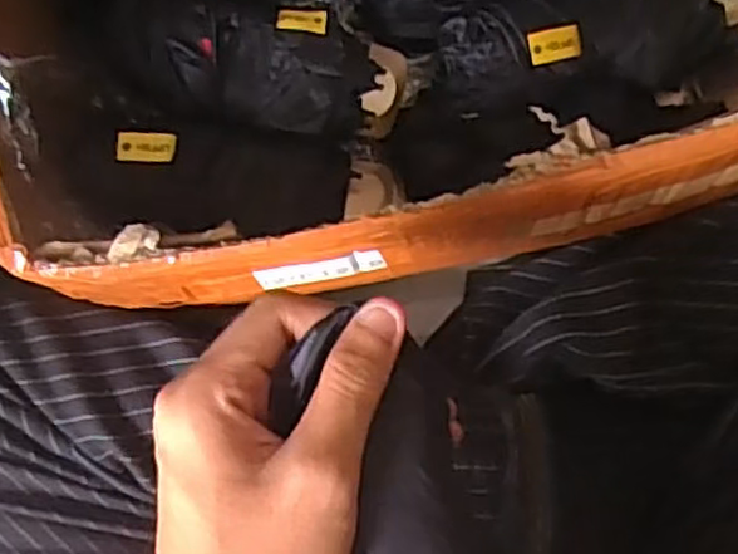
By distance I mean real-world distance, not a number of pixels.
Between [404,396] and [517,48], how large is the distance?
10.46 inches

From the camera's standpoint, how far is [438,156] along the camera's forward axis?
506 millimetres

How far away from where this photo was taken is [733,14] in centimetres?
48.8

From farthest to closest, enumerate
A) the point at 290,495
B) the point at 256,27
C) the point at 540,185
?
1. the point at 256,27
2. the point at 540,185
3. the point at 290,495

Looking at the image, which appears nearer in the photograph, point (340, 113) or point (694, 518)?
point (694, 518)

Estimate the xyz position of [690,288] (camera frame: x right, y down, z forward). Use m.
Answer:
(0.156, 0.005, 0.433)

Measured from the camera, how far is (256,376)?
26.3 cm

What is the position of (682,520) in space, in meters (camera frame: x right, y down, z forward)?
(0.144, 0.112, 0.412)

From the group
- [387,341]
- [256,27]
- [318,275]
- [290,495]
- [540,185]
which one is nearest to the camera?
[290,495]

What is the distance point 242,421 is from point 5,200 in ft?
0.616

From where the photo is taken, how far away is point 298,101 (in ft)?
1.560

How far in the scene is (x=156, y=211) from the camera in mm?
461

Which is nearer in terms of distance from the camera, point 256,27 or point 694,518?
point 694,518

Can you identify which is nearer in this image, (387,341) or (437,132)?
(387,341)

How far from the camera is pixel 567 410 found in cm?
43.3

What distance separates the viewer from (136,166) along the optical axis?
1.514 feet

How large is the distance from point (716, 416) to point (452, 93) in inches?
8.52

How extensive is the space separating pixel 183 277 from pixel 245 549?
0.160 m

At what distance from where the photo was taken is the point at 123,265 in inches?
14.16

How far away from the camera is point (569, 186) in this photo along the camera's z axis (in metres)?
0.361

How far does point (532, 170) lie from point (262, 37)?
0.604 ft

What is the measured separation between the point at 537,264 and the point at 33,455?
0.930 feet

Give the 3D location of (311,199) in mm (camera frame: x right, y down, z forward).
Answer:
(-31, -42, 478)
